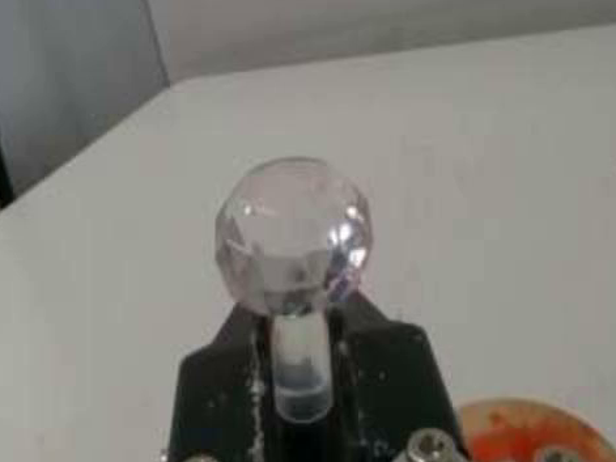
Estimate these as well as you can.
Query: Which is at less depth: the spot at column 517, row 66 or the spot at column 276, row 194?
Result: the spot at column 276, row 194
Query: The spot at column 21, row 302 or the spot at column 403, row 408: which one is nearer the camera?
Result: the spot at column 403, row 408
Query: Report the depth value at the spot at column 285, row 118. I need it in millimeters.
Result: 520 millimeters
Query: the spot at column 211, row 432 further than 200 millimeters from cam
Reply YES or NO.
Result: NO
Query: Please report the distance between the lens and the spot at column 321, row 443. I need it in millimeters.
Result: 110 millimeters
